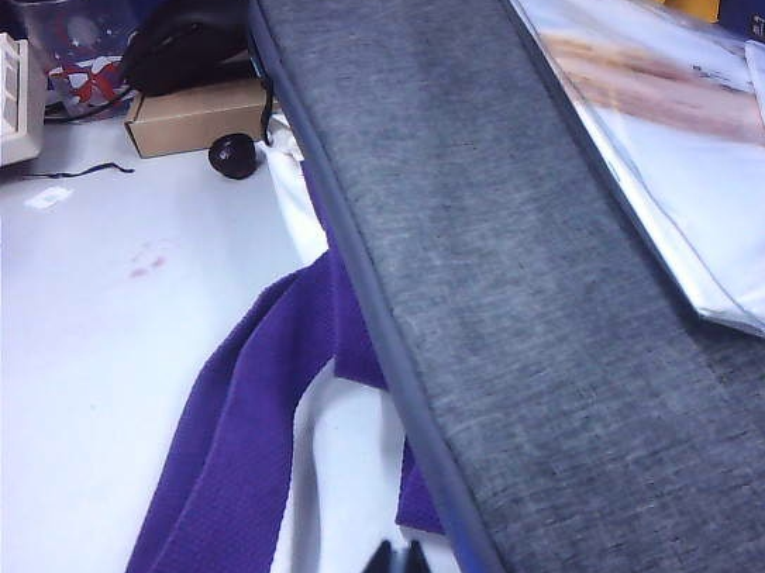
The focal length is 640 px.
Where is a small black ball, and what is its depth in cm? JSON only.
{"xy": [233, 154], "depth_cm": 41.3}
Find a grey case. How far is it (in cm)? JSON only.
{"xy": [564, 320], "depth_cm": 18.2}
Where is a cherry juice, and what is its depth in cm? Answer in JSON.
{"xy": [147, 261], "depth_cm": 36.0}
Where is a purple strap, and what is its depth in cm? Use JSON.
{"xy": [226, 446], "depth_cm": 20.0}
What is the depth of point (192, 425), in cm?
24.2
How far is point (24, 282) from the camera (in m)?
0.354
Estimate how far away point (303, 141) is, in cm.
27.0
